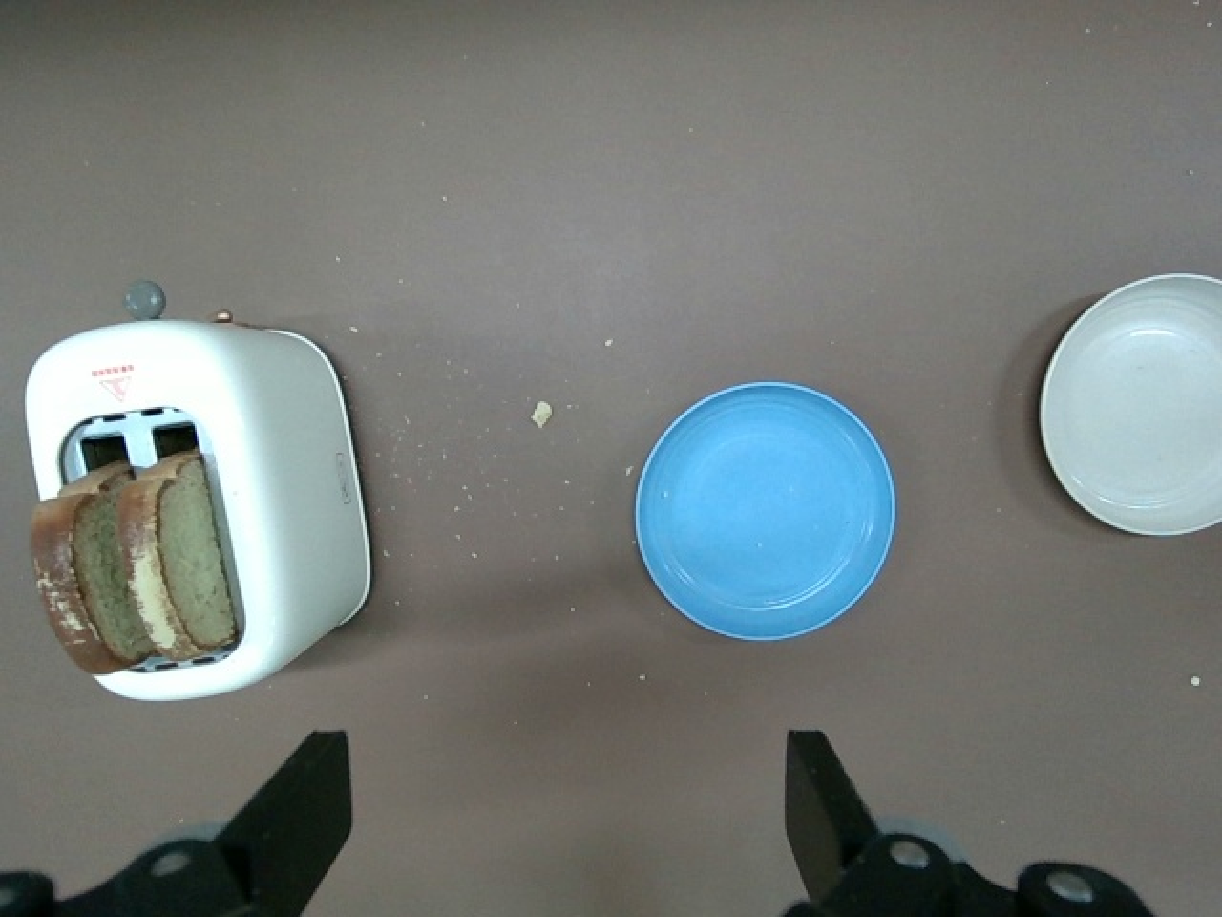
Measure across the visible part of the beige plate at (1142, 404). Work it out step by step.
True size ≈ 18.9 cm
Opposite edges: (1130, 283), (1130, 532)
Apparent size = 532 − 283 = 249 px
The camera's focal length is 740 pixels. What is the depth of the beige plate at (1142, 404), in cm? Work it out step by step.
Depth = focal length × true size / apparent size = 740 × 18.9 / 249 = 56.2 cm
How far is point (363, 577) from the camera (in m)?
0.563
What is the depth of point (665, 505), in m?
0.576
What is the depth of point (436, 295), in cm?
56.5
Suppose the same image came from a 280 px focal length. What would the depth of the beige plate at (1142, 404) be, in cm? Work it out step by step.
Depth = focal length × true size / apparent size = 280 × 18.9 / 249 = 21.3 cm
